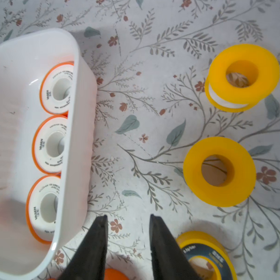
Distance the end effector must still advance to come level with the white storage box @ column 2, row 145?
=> 0.138 meters
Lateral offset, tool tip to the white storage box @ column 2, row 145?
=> left by 0.187 meters
